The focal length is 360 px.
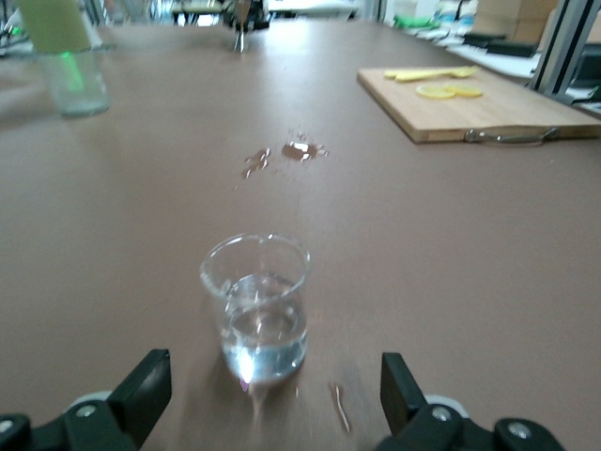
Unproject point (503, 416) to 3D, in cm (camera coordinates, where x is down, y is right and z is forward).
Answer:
(8.7, 9.2, 16.4)

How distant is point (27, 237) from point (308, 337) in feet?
0.779

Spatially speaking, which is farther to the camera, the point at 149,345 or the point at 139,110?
the point at 139,110

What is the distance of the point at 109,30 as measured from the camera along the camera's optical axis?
52.55 inches

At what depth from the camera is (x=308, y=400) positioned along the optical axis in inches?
6.74

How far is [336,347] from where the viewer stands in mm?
196

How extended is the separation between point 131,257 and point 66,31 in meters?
0.393

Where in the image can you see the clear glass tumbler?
(256,306)

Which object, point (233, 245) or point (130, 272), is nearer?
point (130, 272)

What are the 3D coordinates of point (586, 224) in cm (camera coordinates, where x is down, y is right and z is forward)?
(-0.2, 22.9, 29.0)

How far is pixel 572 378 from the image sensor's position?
0.180m

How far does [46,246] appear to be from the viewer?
27.0 centimetres

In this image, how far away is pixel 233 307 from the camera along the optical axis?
21.2 centimetres

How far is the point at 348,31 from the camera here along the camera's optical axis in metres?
1.272

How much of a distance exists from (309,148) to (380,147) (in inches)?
3.28

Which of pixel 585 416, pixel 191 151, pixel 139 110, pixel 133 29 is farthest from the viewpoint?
pixel 133 29

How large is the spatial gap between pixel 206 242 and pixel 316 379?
0.452ft

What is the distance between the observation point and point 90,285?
23.6 cm
